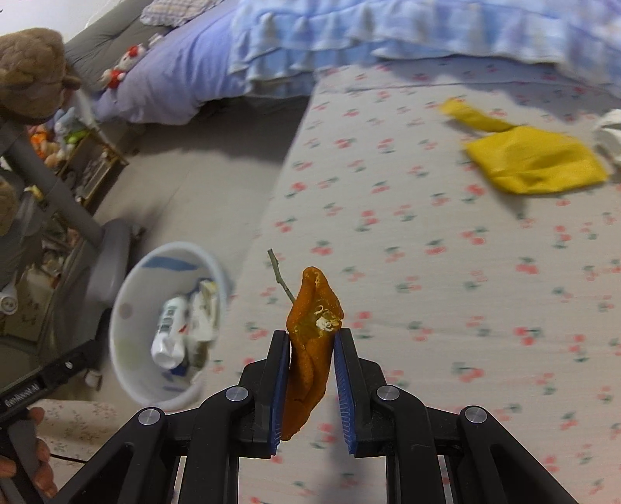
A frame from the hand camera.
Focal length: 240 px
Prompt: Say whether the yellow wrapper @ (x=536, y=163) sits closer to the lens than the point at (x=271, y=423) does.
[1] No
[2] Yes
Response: 1

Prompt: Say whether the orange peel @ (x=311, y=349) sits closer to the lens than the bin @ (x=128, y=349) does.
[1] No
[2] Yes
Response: 2

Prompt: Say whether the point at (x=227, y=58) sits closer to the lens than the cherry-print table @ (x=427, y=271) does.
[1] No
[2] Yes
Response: 1

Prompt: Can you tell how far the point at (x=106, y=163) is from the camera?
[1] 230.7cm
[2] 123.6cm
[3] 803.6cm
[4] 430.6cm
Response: 2

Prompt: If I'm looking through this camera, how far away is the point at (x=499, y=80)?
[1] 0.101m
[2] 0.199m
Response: 2

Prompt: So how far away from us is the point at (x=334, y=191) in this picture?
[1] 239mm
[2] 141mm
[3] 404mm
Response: 1

